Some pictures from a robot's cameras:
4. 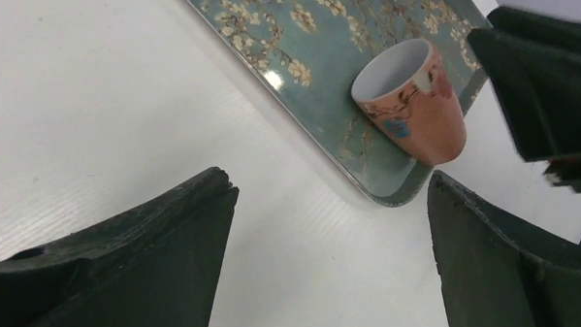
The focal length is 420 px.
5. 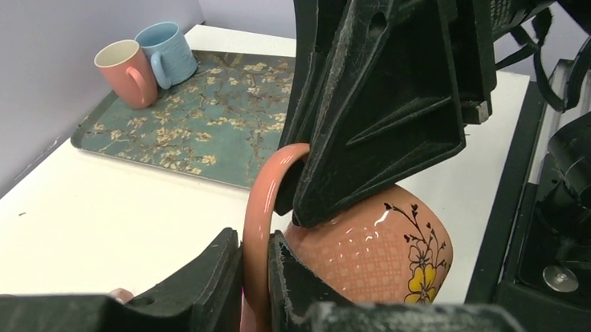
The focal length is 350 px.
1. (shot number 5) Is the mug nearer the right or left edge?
left
